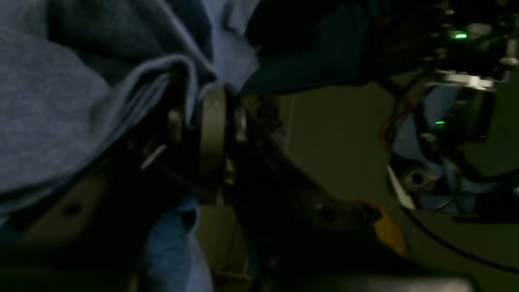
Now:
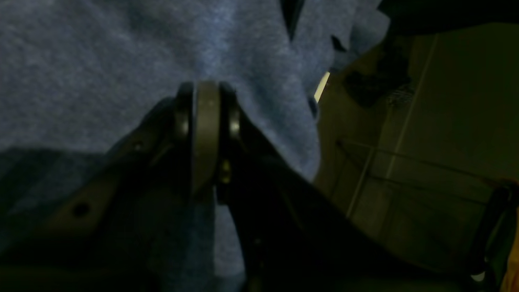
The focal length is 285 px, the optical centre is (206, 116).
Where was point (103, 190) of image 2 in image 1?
on the gripper
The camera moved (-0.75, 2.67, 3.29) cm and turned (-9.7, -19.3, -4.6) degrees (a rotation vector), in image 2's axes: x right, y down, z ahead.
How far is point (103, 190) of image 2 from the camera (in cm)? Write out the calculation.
Match in image 1: it moves with the camera, so can't triangulate
Depth by eye: about 6.5 cm
